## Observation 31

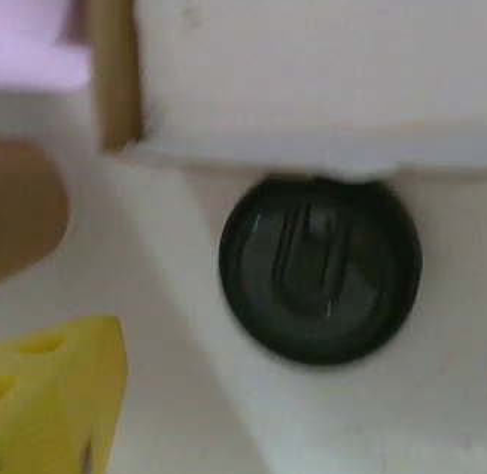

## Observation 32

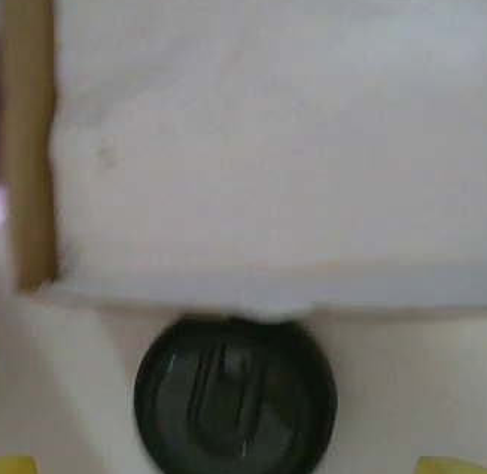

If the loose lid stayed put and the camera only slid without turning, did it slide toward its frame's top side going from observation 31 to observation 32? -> yes
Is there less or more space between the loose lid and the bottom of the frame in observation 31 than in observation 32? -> more
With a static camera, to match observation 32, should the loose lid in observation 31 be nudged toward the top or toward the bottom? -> toward the bottom
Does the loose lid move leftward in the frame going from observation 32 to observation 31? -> no
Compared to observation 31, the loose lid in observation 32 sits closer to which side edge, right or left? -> left
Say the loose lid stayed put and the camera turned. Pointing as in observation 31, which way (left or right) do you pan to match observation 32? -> right
